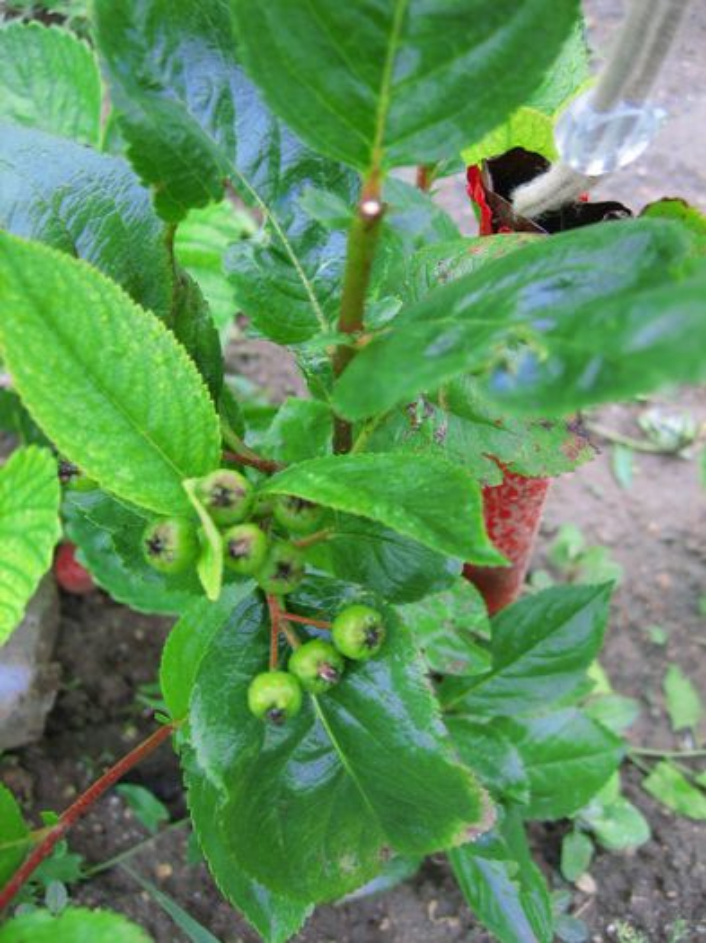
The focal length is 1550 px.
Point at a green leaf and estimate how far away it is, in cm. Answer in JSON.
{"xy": [550, 327], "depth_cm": 26.2}
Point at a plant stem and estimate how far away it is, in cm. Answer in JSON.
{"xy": [356, 286], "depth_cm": 30.4}
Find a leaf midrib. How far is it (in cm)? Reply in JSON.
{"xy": [96, 379], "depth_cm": 31.2}
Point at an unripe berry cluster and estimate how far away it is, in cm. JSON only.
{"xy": [239, 532], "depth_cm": 31.4}
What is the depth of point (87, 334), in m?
0.308
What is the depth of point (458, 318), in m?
0.283
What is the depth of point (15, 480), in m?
0.340
